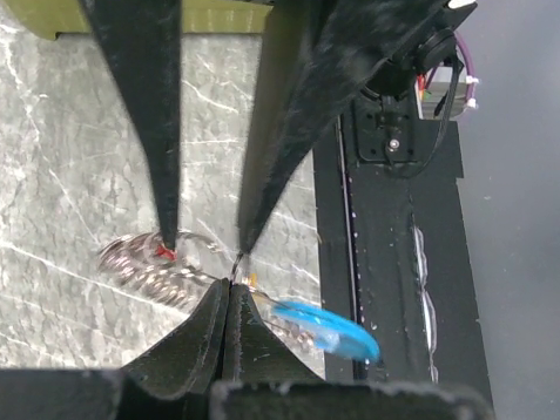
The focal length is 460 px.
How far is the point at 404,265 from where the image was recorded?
458mm

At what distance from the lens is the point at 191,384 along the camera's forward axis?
0.231 ft

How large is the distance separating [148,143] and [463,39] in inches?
21.15

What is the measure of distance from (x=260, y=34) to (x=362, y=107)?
14.1 cm

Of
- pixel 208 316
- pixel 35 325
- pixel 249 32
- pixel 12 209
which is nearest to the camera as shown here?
pixel 208 316

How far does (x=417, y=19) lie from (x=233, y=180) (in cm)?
38.5

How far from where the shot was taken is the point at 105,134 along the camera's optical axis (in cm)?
46.3

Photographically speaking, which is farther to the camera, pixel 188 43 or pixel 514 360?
pixel 188 43

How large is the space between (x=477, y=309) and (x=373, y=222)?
0.130 m

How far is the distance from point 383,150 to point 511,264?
17.2cm

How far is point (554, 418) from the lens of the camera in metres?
0.430

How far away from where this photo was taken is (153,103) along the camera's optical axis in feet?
0.332

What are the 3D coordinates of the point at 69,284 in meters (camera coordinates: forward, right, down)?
(0.412, -0.196, 0.069)

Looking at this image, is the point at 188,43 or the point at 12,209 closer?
the point at 12,209

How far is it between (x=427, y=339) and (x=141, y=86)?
16.06 inches

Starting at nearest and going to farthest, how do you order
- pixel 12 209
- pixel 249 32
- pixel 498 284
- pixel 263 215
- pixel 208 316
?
pixel 208 316 < pixel 263 215 < pixel 12 209 < pixel 498 284 < pixel 249 32

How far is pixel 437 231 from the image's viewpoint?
1.552 feet

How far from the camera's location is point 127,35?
87 millimetres

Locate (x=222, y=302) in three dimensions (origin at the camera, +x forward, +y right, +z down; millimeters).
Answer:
(122, -16, 25)

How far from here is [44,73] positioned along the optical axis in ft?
1.563

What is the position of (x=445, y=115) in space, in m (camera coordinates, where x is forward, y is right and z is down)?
(0.512, 0.177, -0.101)

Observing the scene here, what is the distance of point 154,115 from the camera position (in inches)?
4.08

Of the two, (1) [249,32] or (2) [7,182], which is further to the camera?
(1) [249,32]
